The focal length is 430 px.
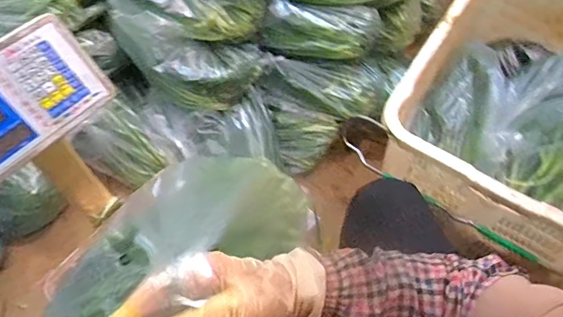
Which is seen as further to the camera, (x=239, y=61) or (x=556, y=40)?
(x=556, y=40)

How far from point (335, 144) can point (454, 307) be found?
70.2 cm

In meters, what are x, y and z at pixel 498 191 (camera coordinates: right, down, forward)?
(0.343, 0.052, 0.668)

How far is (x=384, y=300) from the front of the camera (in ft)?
1.194

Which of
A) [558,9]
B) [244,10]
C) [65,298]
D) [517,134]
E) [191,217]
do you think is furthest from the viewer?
[558,9]

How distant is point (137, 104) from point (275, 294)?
2.748 feet

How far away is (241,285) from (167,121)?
29.00 inches

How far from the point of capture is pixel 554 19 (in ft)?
3.531

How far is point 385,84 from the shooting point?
108.1 cm

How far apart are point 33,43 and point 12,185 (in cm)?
45.2

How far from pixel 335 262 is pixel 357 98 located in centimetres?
69.5

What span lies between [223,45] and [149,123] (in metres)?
0.242

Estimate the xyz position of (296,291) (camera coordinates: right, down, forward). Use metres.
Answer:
(0.012, 0.102, 0.341)

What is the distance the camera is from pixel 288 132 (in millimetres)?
1052

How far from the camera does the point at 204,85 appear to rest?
89.0cm

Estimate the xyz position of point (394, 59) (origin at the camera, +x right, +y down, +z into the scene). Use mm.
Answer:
(319, -280, 1175)

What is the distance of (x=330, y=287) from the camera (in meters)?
0.356

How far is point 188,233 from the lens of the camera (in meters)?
0.514

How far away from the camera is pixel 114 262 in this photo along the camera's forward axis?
60.6 centimetres

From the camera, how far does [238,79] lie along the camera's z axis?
3.093 ft

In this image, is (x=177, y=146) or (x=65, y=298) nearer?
(x=65, y=298)

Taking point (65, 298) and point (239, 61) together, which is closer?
point (65, 298)

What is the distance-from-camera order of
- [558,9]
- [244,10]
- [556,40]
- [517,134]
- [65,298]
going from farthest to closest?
1. [556,40]
2. [558,9]
3. [244,10]
4. [517,134]
5. [65,298]
